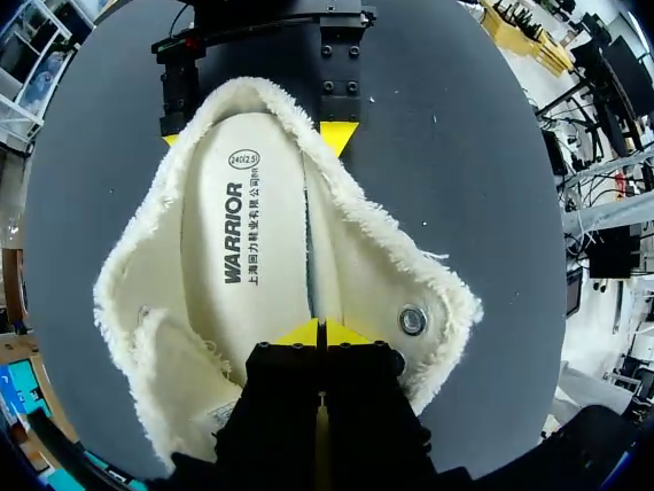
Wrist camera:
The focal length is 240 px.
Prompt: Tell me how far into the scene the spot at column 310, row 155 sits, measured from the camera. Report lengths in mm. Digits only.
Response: 107

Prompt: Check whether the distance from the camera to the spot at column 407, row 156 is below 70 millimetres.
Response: No.

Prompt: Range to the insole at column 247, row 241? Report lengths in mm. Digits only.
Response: 118

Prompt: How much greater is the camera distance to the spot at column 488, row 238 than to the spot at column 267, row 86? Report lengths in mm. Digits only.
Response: 44

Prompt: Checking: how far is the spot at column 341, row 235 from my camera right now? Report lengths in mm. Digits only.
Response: 100

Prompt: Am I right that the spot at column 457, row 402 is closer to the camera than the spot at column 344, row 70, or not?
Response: No.

